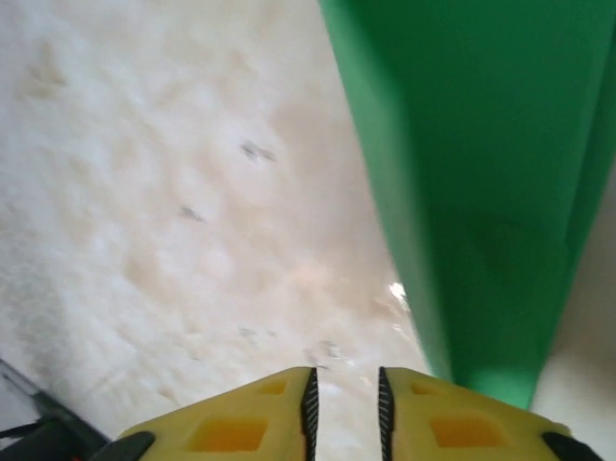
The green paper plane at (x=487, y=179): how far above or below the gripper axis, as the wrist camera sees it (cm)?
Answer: 4.1 centimetres up
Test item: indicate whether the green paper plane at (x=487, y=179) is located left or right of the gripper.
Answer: Right
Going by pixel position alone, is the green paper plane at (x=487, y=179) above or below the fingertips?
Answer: Above
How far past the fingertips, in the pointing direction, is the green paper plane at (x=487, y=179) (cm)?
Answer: 1.9 centimetres
